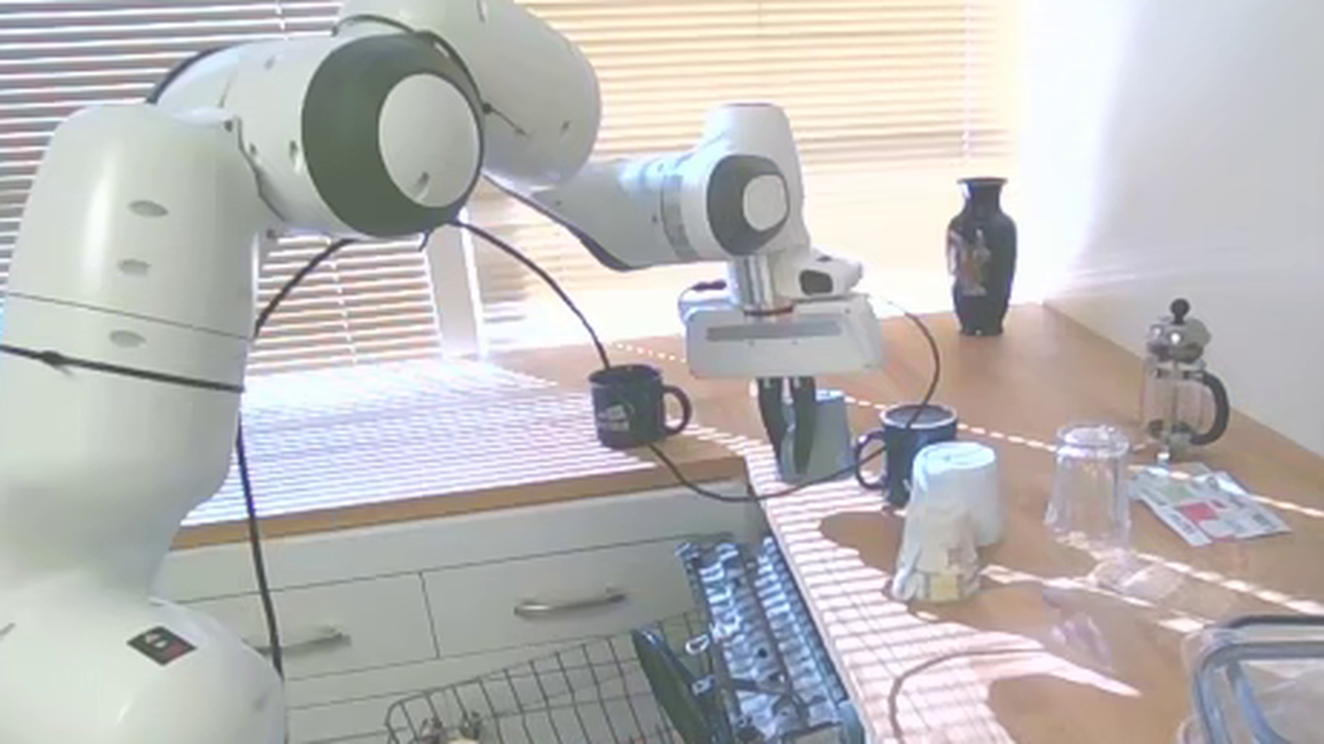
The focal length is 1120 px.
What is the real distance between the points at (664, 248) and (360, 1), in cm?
35.1
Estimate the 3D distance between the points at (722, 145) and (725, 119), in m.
0.042
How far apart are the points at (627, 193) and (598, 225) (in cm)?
3.8
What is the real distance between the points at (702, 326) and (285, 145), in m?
0.553
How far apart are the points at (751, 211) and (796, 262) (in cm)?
9.9
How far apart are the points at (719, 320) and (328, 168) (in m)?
0.549
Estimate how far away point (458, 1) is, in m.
0.667
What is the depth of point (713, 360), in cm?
111.4
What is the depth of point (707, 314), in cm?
109.6
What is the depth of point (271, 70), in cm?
58.7
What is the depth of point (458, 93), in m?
0.606
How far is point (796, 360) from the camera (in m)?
1.078
